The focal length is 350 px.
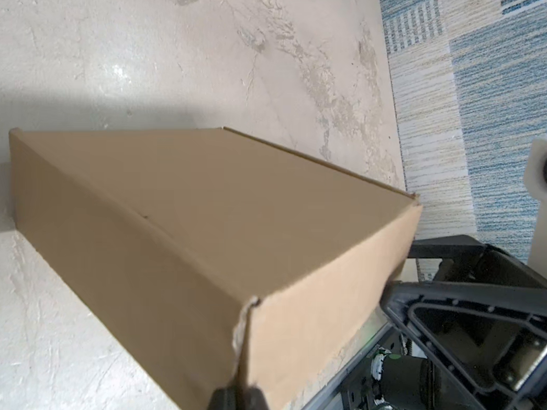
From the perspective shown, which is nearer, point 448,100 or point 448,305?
point 448,305

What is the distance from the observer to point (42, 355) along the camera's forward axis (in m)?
0.18

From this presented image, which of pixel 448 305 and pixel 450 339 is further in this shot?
pixel 450 339

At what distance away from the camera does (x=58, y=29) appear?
0.667 feet

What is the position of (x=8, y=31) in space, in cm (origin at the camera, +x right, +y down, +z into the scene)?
(-14.7, -9.0, 18.0)

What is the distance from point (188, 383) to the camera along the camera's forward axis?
0.10 m

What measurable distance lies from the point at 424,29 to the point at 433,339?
27.19 inches

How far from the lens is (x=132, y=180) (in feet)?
0.45

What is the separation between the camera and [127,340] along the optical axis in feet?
0.39

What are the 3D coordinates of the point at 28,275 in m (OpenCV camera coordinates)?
(-0.132, 0.036, 0.176)

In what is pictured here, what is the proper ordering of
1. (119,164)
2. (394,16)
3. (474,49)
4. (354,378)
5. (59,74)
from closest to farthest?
(119,164) → (59,74) → (354,378) → (474,49) → (394,16)

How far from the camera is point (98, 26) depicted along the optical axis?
0.737 feet

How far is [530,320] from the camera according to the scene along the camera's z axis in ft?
0.61

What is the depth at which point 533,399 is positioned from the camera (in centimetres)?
19.5

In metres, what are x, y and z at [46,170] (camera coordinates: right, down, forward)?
(-0.094, -0.013, 0.137)

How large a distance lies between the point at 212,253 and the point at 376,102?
1.971ft

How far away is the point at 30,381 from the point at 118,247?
0.12 m

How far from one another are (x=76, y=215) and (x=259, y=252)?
7.5cm

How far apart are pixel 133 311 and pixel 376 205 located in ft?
0.41

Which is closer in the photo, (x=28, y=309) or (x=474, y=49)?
(x=28, y=309)

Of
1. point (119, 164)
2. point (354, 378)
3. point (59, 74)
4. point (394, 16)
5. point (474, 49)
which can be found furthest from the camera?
point (394, 16)

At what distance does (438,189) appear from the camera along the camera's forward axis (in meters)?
0.73

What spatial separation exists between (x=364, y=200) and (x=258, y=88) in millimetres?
221
